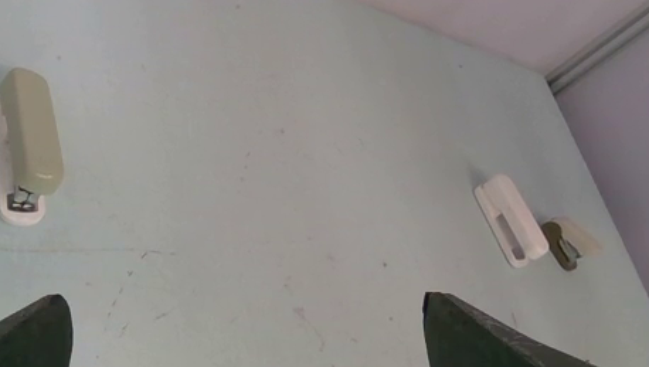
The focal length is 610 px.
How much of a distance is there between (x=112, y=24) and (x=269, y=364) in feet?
1.067

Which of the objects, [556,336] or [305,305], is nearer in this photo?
[305,305]

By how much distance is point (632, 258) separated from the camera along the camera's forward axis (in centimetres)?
95.4

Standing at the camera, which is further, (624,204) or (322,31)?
(624,204)

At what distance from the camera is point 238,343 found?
443 mm

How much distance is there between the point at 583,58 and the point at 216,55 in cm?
68.6

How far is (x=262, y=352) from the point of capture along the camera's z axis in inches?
17.78

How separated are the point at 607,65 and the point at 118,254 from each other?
2.891 ft

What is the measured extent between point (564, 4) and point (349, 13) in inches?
13.68

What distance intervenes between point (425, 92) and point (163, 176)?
0.425 m

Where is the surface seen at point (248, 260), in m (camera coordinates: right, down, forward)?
(-0.063, 0.063, 0.490)

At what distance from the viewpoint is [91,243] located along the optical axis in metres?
0.411

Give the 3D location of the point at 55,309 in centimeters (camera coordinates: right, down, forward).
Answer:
(-6.1, 2.8, 13.0)

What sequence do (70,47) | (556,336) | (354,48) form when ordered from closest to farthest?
(70,47) < (556,336) < (354,48)

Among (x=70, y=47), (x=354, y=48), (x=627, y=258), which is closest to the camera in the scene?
(x=70, y=47)

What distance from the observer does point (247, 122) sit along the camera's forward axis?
573 millimetres

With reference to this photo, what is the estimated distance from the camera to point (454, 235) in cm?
68.0

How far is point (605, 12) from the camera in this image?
3.194 feet

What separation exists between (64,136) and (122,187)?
5.8 centimetres

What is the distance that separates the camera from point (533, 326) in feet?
2.238

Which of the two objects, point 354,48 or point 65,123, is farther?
point 354,48

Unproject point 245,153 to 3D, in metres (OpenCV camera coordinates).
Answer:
(-0.073, -0.026, 0.552)

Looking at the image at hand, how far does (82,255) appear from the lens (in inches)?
15.86
